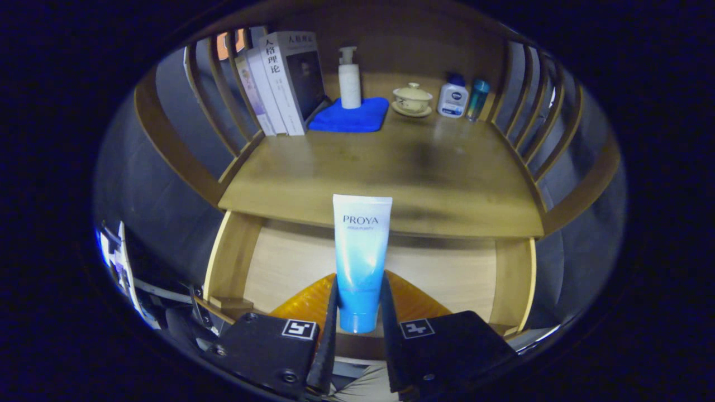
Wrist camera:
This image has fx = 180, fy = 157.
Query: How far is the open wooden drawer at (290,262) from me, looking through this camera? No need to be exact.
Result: 29 centimetres
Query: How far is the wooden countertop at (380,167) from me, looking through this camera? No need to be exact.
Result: 25 centimetres
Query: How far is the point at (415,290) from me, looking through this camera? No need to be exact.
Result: 10 centimetres
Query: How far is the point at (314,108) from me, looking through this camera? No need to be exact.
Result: 32 centimetres
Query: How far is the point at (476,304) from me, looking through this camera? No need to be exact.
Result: 22 centimetres
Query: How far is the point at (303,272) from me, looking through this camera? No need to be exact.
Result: 28 centimetres
